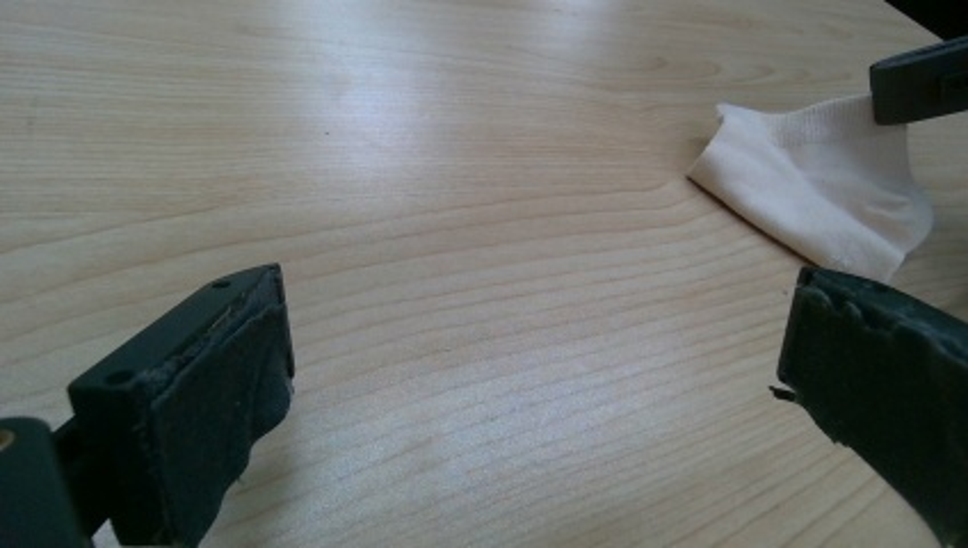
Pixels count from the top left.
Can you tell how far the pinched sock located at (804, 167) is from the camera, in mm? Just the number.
214
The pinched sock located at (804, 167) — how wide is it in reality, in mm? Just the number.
70
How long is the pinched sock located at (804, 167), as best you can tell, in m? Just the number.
0.099
